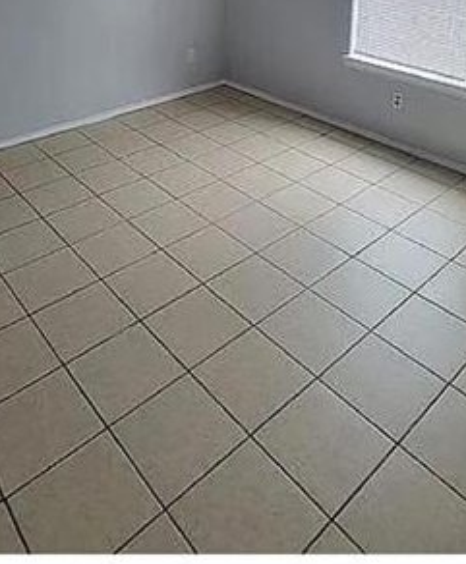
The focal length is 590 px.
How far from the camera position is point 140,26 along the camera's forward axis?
4.12 m

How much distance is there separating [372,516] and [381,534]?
5 centimetres

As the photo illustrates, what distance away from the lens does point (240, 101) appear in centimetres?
456

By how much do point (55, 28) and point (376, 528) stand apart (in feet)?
11.2

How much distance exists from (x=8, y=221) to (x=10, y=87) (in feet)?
3.84

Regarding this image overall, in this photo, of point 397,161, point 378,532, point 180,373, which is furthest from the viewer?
point 397,161

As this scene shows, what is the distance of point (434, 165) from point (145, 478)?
8.60 ft

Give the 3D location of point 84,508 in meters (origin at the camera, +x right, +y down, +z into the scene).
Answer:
(-0.41, 0.60, 1.78)

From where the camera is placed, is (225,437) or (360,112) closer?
(225,437)

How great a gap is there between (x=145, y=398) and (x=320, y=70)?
2881 millimetres

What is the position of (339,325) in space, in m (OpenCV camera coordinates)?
(0.42, 0.15, 2.41)

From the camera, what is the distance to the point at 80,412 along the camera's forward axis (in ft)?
6.73

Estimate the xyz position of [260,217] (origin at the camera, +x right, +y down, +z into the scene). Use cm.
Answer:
(14, -35, 308)

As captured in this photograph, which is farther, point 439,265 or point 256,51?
point 256,51

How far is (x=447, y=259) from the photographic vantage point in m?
2.79

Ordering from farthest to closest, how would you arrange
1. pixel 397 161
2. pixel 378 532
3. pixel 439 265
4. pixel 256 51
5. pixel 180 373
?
pixel 256 51
pixel 397 161
pixel 439 265
pixel 180 373
pixel 378 532

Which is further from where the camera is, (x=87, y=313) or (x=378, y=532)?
(x=87, y=313)

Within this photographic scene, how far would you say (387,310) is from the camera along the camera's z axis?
2.50 meters

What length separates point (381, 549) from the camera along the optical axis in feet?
5.57

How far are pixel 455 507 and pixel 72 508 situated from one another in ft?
3.44

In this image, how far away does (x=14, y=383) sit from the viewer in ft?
7.03

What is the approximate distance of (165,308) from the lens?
8.13ft

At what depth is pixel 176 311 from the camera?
246 cm
